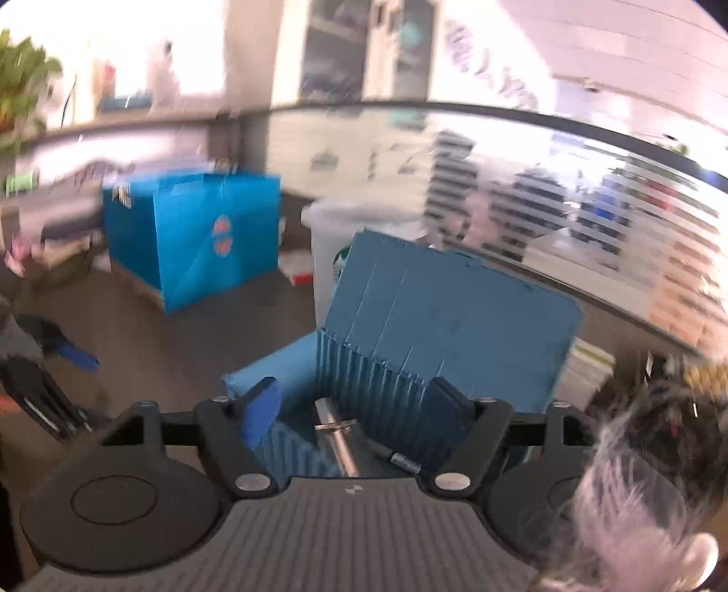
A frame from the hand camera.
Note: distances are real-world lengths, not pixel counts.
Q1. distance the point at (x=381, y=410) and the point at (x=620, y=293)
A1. Approximately 346 millimeters

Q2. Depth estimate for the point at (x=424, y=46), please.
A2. Approximately 1091 millimeters

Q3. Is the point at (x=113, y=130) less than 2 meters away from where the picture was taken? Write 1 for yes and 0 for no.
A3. 1

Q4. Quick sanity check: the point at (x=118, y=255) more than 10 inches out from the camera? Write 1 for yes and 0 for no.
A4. 1

